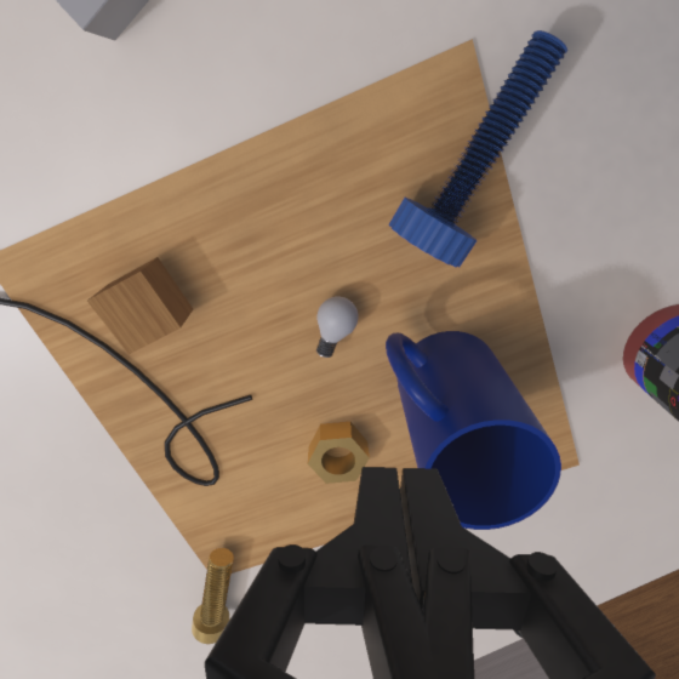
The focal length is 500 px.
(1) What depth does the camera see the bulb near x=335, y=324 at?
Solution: approx. 30.7 centimeters
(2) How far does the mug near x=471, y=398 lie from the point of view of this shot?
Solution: approx. 26.1 centimeters
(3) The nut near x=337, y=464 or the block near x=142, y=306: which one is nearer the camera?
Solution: the block
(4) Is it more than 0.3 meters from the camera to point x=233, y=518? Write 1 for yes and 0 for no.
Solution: 1
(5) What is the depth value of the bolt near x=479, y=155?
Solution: approx. 26.4 centimeters
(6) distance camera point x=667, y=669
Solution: approx. 167.8 centimeters
